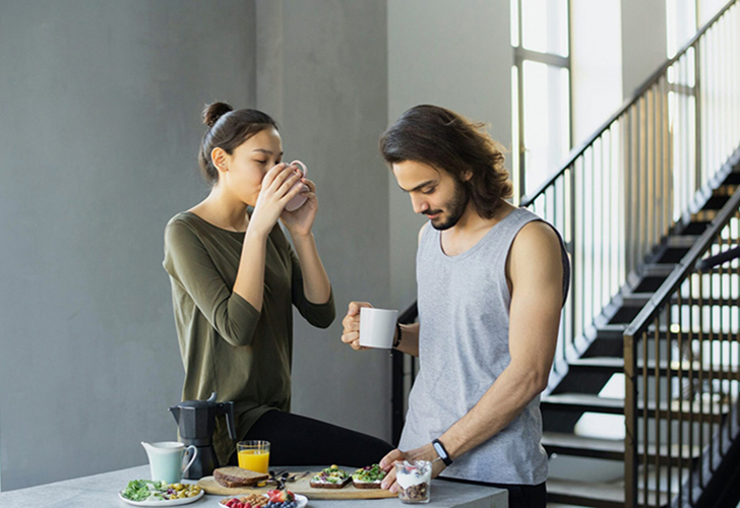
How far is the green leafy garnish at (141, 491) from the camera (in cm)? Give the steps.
Opposite edges: (121, 491), (166, 491)
True size ≈ 8.7 cm
Size in the image = 166 - 121 = 45 px
Focal length ≈ 800 px
Distance = focal length × true size / size in the image = 800 × 8.7 / 45 = 154.7 cm
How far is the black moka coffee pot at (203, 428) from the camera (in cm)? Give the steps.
Opposite edges: (191, 400), (208, 475)
True size ≈ 16.2 cm
Size in the image = √((208 - 191)² + (475 - 400)²) = 77 px
Distance = focal length × true size / size in the image = 800 × 16.2 / 77 = 168.3 cm
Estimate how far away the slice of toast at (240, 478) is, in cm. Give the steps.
Opposite edges: (213, 476), (268, 476)
True size ≈ 11.0 cm
Size in the image = 268 - 213 = 55 px
Distance = focal length × true size / size in the image = 800 × 11.0 / 55 = 160.0 cm
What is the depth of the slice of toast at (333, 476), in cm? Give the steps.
Opposite edges: (310, 479), (351, 479)
True size ≈ 8.1 cm
Size in the image = 351 - 310 = 41 px
Distance = focal length × true size / size in the image = 800 × 8.1 / 41 = 158.0 cm
